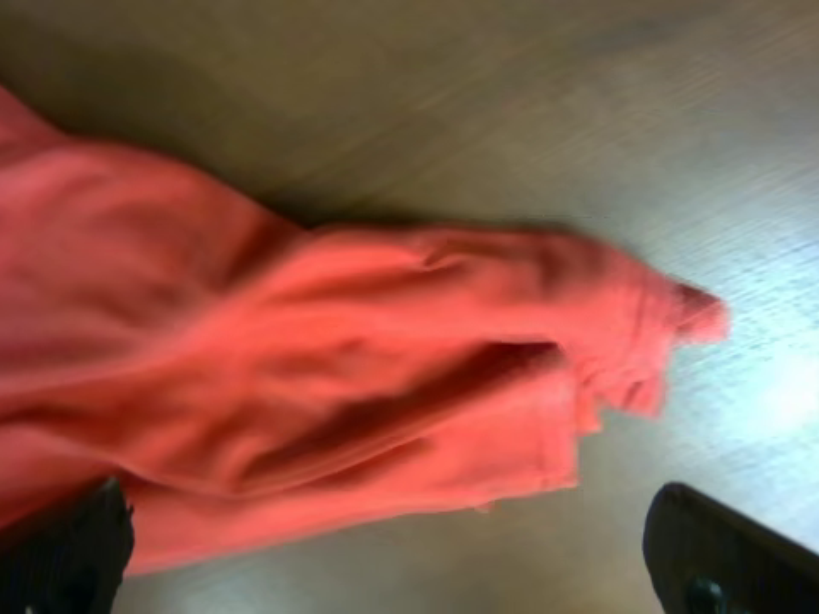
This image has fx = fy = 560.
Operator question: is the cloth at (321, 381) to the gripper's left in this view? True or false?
True
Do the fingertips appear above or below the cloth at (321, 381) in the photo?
Below
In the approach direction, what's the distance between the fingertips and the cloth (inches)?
6.0
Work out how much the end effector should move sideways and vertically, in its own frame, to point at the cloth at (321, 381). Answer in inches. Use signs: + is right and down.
[-1.3, 2.8]
